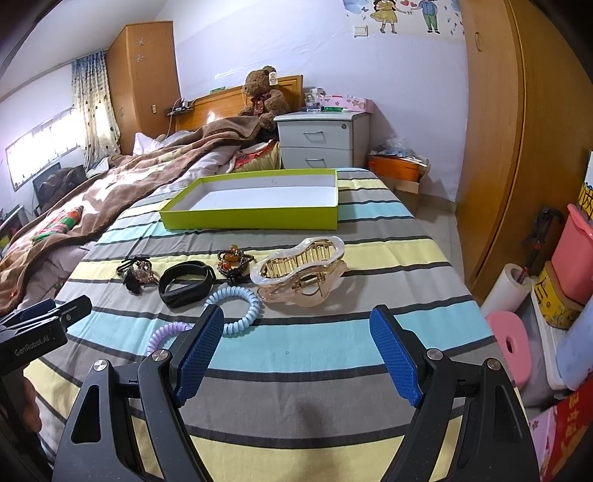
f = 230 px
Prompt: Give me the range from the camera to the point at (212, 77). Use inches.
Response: It's about 60.0 in away.

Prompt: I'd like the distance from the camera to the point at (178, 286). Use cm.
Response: Around 23.2 cm.

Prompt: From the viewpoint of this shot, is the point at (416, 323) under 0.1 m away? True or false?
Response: False.

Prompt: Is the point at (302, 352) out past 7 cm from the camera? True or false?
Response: True.

